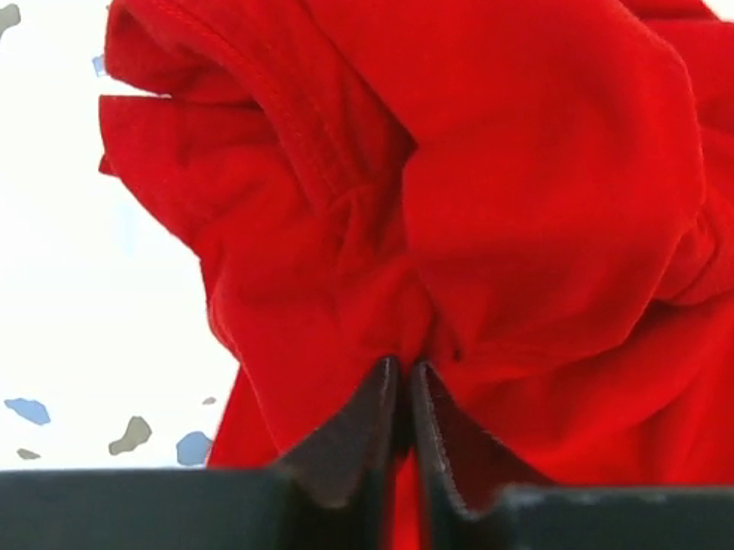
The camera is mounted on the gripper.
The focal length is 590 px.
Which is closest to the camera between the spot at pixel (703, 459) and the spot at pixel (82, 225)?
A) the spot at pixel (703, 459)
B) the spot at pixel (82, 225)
A) the spot at pixel (703, 459)

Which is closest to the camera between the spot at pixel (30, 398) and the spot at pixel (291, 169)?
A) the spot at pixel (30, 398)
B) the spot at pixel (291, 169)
B) the spot at pixel (291, 169)

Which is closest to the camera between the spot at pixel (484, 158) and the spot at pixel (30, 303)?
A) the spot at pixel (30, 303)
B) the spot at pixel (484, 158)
B) the spot at pixel (484, 158)

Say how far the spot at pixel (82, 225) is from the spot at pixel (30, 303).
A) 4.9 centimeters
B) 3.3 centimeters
B) 3.3 centimeters

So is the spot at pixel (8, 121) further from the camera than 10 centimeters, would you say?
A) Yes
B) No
A) Yes

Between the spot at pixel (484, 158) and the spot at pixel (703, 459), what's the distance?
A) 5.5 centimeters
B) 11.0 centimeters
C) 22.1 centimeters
B) 11.0 centimeters

